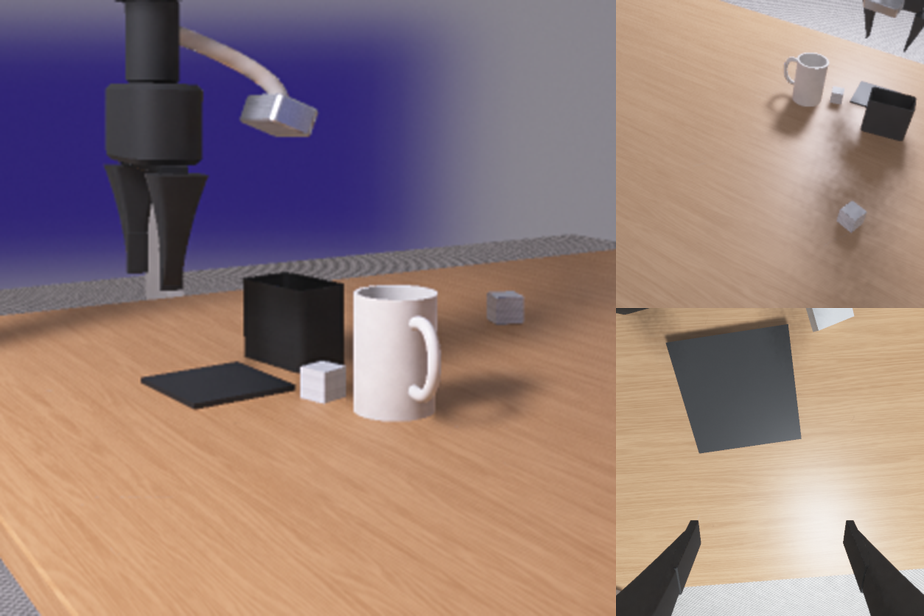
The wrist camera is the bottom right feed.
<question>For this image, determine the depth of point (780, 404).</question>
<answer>Estimated at 214 millimeters.</answer>
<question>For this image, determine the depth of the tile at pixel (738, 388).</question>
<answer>Estimated at 208 millimeters.</answer>
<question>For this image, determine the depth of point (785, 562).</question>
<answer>Estimated at 309 millimeters.</answer>
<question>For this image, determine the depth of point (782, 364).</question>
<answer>Estimated at 199 millimeters.</answer>
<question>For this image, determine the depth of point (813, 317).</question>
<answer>Estimated at 171 millimeters.</answer>
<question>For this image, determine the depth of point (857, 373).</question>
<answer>Estimated at 206 millimeters.</answer>
